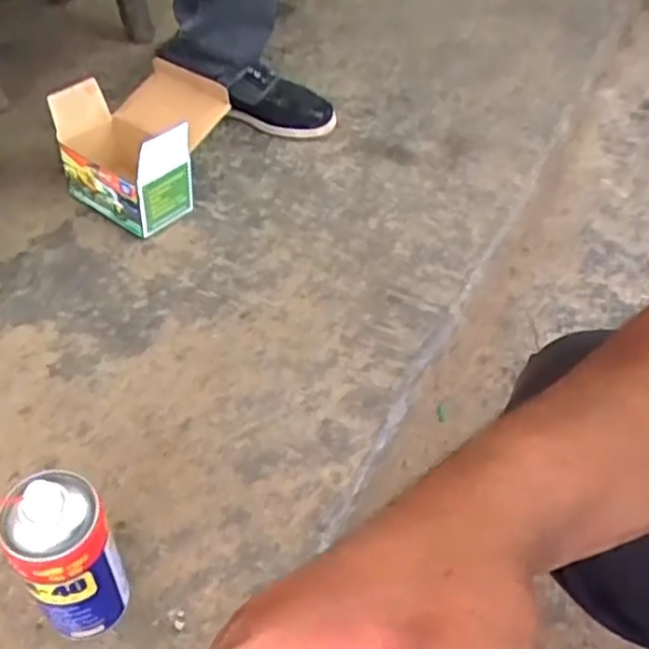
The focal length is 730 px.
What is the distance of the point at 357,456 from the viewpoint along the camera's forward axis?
0.706 metres

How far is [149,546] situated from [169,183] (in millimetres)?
434

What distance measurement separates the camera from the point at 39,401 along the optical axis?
2.396ft

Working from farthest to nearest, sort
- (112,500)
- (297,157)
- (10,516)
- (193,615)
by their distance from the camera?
1. (297,157)
2. (112,500)
3. (193,615)
4. (10,516)

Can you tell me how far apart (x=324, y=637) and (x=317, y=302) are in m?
0.650

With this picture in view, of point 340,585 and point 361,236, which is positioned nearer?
point 340,585

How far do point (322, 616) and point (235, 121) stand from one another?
96.4cm

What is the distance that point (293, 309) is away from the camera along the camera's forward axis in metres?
0.825

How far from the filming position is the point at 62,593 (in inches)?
19.20

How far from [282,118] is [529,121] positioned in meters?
0.345

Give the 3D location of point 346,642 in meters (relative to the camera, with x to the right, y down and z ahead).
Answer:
(0.006, 0.082, 0.187)

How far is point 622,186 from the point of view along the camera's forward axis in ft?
3.539

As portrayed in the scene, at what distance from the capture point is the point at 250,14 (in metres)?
0.969

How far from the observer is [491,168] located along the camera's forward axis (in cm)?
98.4

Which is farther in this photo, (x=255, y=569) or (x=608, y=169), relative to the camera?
(x=608, y=169)

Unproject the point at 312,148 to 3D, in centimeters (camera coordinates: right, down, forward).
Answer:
(-1.7, -25.2, 104.3)

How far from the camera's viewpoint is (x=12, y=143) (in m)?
1.030

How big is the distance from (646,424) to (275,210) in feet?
2.372

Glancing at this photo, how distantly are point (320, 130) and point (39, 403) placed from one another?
0.559 meters

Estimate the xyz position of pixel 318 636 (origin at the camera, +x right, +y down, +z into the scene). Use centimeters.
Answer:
(-0.1, 8.1, 18.9)

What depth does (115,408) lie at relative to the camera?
0.728 metres

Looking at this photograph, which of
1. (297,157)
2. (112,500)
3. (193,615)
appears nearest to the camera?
(193,615)

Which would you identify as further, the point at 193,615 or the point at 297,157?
the point at 297,157
